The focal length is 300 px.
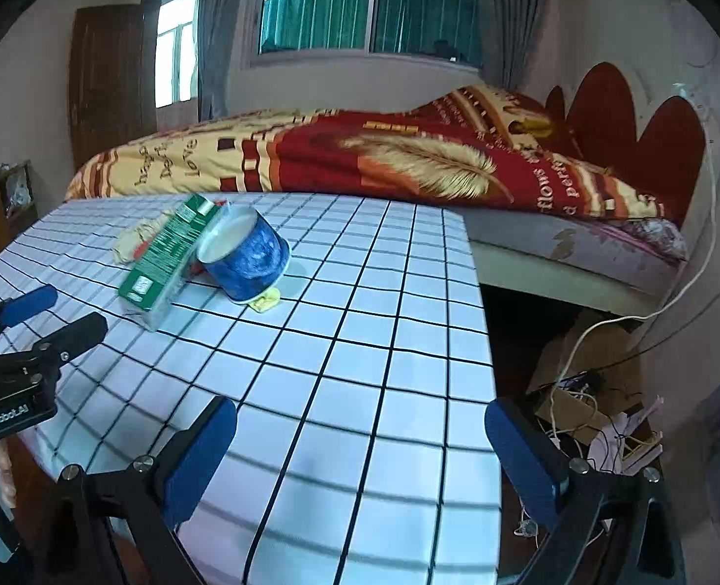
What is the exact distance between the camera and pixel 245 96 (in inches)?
67.06

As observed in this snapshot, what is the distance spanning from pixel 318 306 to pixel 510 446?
0.21 m

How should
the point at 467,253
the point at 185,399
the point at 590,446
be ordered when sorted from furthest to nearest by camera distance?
1. the point at 590,446
2. the point at 467,253
3. the point at 185,399

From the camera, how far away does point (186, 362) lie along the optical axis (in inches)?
8.14

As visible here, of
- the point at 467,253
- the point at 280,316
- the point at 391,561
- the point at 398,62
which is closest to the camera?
the point at 391,561

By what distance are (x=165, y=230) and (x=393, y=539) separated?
28.7 cm

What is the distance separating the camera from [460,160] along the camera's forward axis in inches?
20.09

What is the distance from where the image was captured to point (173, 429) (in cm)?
15.8

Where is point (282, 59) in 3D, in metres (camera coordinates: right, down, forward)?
(-0.519, -1.605, 1.555)

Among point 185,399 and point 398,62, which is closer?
point 185,399

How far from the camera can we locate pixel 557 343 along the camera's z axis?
755 millimetres

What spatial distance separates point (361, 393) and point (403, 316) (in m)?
0.09

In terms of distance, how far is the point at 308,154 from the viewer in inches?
20.82

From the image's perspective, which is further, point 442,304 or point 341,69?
point 341,69

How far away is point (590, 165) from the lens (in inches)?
27.96

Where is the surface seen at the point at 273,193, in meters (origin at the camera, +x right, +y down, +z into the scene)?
(-0.162, -0.188, 0.531)

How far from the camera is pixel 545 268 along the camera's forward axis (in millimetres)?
580

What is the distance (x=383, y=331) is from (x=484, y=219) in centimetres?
40.8

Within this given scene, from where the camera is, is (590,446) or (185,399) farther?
(590,446)

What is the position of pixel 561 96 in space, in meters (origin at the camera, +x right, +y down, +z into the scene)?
(1.122, -1.134, 1.143)

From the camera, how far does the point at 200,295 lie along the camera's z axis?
0.910 ft

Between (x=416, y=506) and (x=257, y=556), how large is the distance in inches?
3.56

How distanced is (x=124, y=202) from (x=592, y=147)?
5.270 feet
